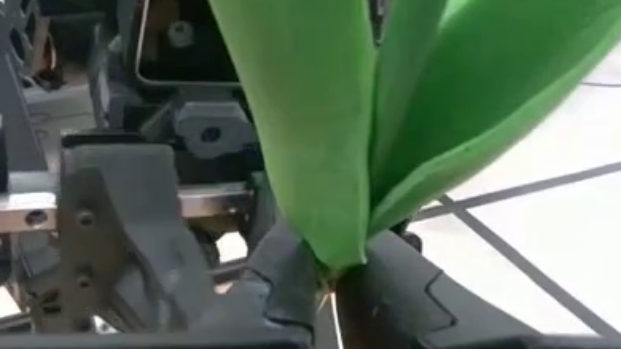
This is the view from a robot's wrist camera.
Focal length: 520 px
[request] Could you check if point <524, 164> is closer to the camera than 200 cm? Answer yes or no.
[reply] no
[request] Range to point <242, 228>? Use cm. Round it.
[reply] Its depth is about 19 cm.
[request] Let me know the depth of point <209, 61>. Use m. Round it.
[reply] It's roughly 0.18 m from the lens.
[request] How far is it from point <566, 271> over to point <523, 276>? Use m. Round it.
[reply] Looks like 0.18 m.
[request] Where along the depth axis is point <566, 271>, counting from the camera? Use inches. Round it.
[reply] 80 in or so.
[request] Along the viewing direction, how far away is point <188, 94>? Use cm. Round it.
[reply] That's 18 cm.
